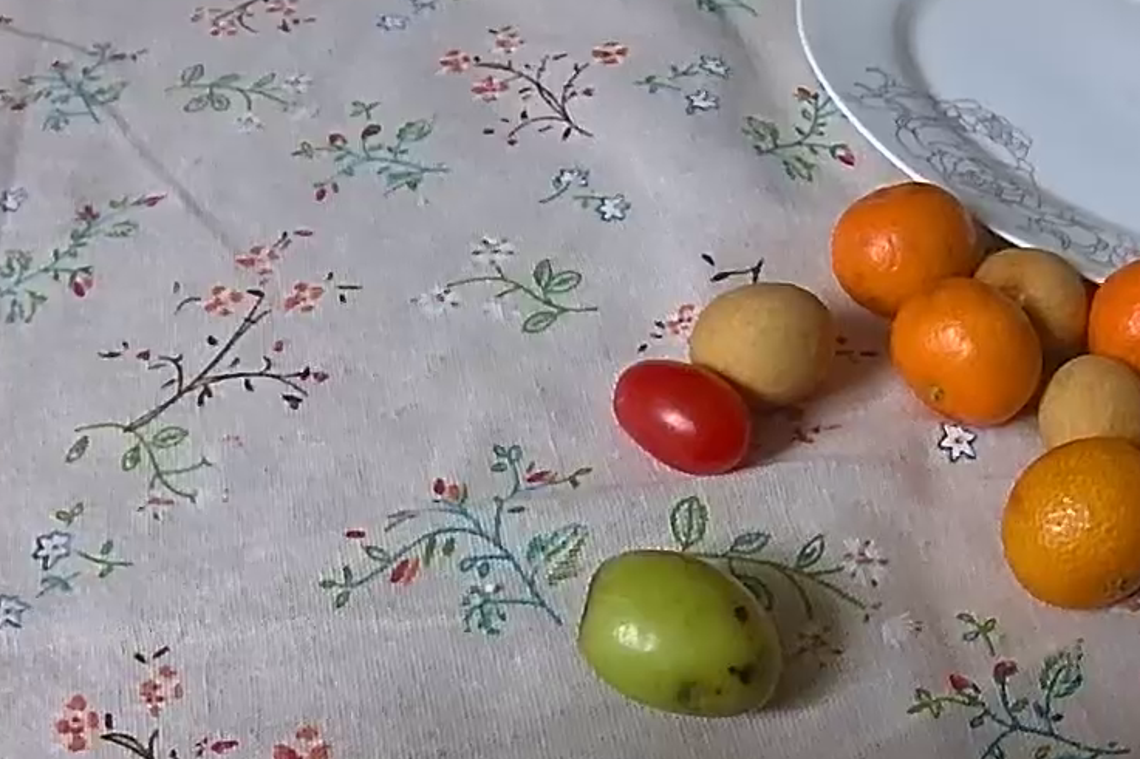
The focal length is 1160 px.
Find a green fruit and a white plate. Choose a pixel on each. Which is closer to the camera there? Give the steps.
Green fruit: at (675, 633), depth: about 19.3 cm
White plate: at (1105, 88), depth: about 29.6 cm
Comparison: 19.3 < 29.6
Closer: green fruit
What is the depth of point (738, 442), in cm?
22.8
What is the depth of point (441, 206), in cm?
28.9
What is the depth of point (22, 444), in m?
0.256
